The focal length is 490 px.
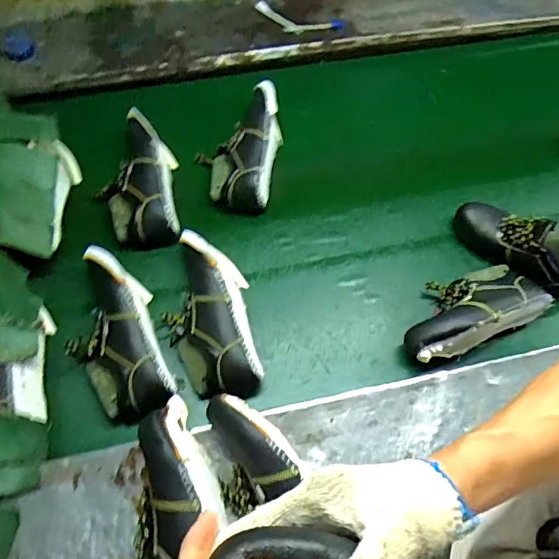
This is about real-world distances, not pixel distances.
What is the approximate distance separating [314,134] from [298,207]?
174 mm

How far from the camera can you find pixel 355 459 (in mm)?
718

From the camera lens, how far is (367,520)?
0.299 metres

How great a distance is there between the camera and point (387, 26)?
3.769 feet

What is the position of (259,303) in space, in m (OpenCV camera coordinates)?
(-0.035, 0.042, 0.885)

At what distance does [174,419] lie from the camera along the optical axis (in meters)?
0.673

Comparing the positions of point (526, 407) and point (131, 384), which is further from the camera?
point (131, 384)

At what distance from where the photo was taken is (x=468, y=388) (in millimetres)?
760

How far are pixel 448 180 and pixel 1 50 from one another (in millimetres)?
1024

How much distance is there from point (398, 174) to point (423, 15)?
42.4 centimetres

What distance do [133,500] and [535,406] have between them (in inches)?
21.60

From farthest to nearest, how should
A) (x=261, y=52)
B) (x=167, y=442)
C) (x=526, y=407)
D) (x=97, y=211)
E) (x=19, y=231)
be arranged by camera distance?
(x=261, y=52)
(x=97, y=211)
(x=19, y=231)
(x=167, y=442)
(x=526, y=407)

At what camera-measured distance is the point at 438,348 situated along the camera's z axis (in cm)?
79.1

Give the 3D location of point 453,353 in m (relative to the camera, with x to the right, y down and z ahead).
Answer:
(0.290, 0.123, 0.819)

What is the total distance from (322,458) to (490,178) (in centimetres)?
71.9

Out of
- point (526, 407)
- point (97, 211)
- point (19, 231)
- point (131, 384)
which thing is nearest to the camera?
point (526, 407)

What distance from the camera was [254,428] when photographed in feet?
2.082

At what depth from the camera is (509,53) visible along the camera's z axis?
3.959 ft

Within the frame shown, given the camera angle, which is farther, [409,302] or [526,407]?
[409,302]

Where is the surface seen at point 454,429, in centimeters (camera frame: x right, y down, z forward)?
(26.1, 22.4, 73.5)

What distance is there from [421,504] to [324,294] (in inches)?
23.22

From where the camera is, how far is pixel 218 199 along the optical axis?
3.099 ft

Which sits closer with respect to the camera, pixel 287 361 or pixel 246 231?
pixel 287 361
